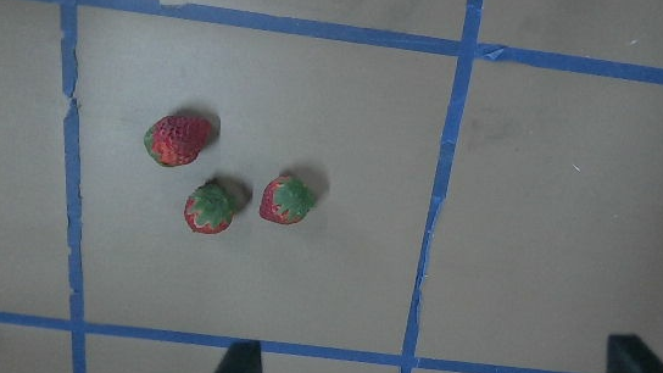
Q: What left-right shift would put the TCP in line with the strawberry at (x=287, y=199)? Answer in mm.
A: Left 77 mm
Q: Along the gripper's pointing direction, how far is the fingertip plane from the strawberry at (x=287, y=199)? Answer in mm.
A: 191 mm
